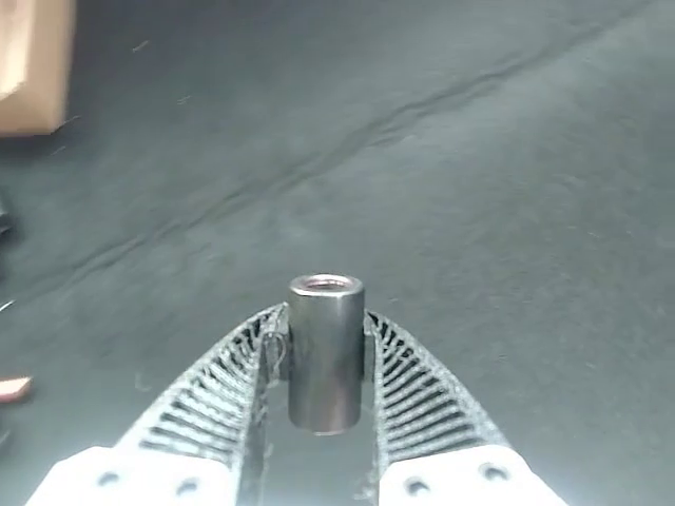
Q: whats closer to the camera the upright sleeve located at (x=325, y=353) or the spot at (x=366, y=147)
A: the upright sleeve located at (x=325, y=353)
Q: The spot at (x=179, y=125) — depth?
A: about 29.7 cm
Q: Depth to the spot at (x=398, y=380), please.
A: about 10.3 cm
